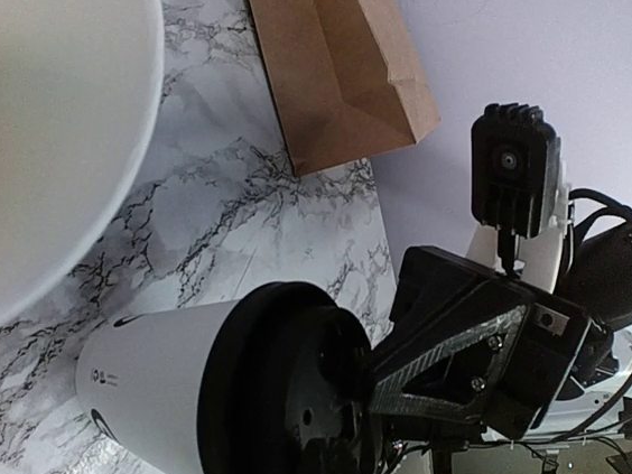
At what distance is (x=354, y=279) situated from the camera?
45.8 centimetres

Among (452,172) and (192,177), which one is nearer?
(192,177)

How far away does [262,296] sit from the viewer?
4.39 inches

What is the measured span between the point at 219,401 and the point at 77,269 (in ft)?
0.371

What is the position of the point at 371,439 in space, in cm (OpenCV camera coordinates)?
(2.1, 7.8, 13.1)

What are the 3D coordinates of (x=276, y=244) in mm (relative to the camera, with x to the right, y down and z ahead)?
(-33, 6, 314)

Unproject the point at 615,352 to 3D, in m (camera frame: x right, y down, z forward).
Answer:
(0.252, 0.094, 0.238)

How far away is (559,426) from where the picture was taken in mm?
358

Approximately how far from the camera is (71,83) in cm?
6.2

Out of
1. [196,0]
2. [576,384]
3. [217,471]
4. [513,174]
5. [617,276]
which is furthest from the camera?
[196,0]

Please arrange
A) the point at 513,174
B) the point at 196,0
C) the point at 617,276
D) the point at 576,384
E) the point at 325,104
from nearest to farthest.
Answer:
the point at 513,174
the point at 617,276
the point at 576,384
the point at 196,0
the point at 325,104

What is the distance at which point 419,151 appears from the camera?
0.598m

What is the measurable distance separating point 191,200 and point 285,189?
118 mm

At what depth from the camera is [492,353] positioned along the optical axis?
0.142 m

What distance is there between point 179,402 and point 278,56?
30.8 centimetres

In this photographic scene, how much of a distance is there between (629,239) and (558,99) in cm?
42.6

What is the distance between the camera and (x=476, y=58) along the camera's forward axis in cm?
51.7

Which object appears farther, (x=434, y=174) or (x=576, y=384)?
(x=434, y=174)

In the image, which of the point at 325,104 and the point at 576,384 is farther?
the point at 325,104

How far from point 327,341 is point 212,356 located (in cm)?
3.7

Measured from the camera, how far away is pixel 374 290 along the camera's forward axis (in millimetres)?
515

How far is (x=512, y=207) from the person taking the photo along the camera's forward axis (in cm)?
14.2

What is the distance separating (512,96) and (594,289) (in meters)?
0.440
